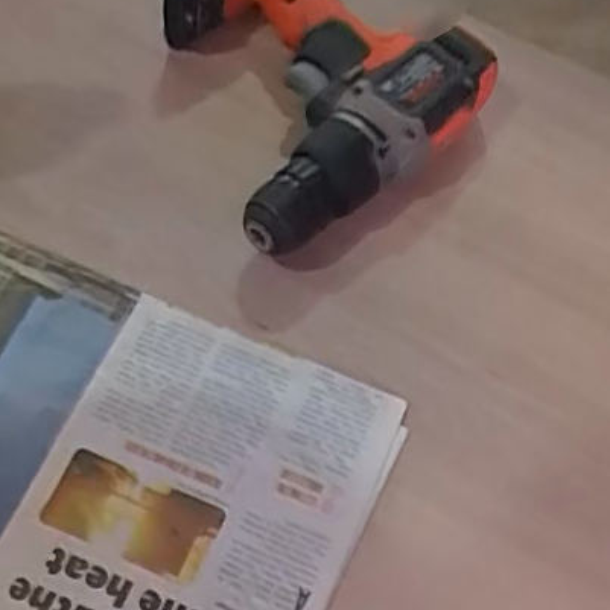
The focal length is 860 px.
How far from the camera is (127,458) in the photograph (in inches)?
16.75

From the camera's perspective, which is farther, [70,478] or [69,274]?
[69,274]

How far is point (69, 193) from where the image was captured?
51.6 cm

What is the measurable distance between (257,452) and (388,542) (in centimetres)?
7.9

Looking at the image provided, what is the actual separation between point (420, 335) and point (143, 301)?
15.2cm

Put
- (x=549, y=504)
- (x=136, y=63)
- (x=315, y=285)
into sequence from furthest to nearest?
1. (x=136, y=63)
2. (x=315, y=285)
3. (x=549, y=504)

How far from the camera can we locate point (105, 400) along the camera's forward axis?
44.0 centimetres

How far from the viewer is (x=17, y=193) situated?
0.51 meters

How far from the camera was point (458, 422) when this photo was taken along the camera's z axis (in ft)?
1.49

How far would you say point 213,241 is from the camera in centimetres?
48.2

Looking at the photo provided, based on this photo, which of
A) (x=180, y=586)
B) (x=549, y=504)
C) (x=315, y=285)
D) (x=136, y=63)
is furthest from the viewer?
(x=136, y=63)

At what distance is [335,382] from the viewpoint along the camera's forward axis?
0.46 metres

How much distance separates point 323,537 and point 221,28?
0.32 m

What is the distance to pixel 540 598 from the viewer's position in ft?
1.36

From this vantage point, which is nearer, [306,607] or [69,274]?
[306,607]

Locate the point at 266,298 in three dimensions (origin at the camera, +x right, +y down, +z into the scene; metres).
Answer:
(-0.022, -0.003, 0.501)

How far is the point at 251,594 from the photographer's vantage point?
1.310ft

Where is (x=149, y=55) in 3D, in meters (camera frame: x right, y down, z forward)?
(-0.104, -0.166, 0.593)

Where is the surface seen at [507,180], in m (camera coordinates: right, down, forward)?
(0.120, -0.074, 0.525)

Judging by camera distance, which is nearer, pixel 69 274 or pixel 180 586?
pixel 180 586

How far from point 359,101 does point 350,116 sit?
2.1 centimetres

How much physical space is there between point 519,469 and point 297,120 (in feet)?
0.79

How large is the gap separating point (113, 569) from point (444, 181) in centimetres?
29.0
